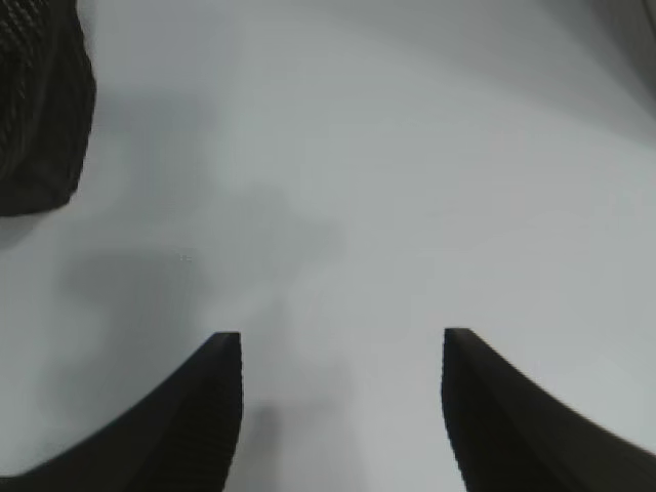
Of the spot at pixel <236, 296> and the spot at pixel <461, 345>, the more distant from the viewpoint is the spot at pixel <236, 296>.
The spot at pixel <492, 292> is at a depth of 37.5 cm.
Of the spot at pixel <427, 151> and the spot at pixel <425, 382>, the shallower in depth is the spot at pixel <425, 382>.
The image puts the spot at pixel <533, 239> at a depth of 39.2 cm.
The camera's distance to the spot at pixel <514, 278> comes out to 37.9 cm.
